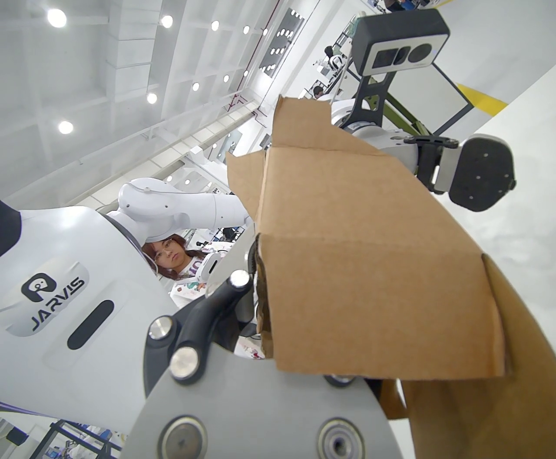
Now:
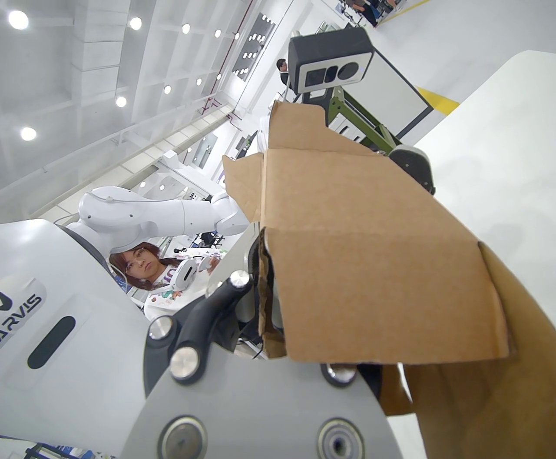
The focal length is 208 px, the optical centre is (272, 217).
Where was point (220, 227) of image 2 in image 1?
[248, 221]
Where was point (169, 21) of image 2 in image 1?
[199, 18]
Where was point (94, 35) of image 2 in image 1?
[128, 33]
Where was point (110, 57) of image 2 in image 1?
[142, 54]
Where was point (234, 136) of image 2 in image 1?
[259, 133]
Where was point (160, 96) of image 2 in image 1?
[189, 93]
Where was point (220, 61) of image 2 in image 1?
[247, 57]
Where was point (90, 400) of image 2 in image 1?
[122, 384]
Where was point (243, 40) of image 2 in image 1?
[271, 36]
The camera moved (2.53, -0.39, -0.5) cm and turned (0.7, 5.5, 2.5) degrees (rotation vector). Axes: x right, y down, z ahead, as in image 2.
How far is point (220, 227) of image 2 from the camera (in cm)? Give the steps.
Match in image 1: (248, 221)
Lens distortion: small
Corrected for the turn = (248, 221) rotated by (-0.7, -5.5, -2.5) degrees = (228, 225)
Parallax in x = 228 - 220 = 8 px, too small to triangulate
Estimated depth ~ 53.9 cm
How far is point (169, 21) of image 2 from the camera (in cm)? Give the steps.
Match in image 1: (199, 18)
Lens distortion: too large to triangulate
Estimated depth ~ 402.3 cm
